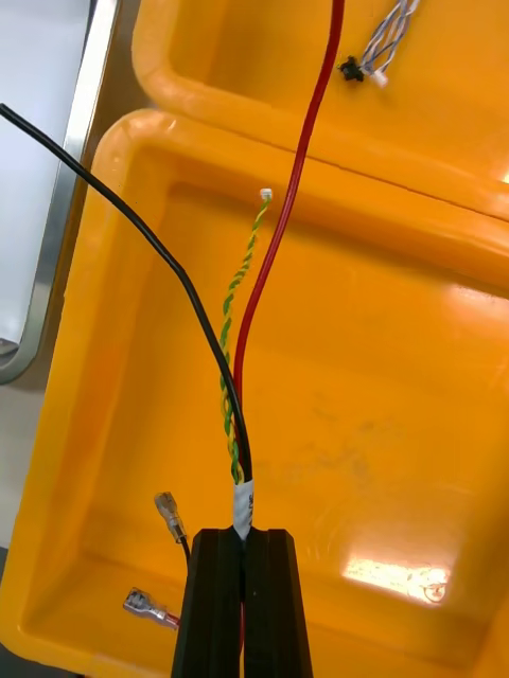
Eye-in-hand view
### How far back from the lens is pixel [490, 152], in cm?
approx. 23.6 cm

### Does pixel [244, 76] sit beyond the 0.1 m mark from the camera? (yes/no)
yes

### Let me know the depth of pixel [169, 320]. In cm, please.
approx. 26.3 cm

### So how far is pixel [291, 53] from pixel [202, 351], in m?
approx. 0.179 m

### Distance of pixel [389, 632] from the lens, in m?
approx. 0.301 m

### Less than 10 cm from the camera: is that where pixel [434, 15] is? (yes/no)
no

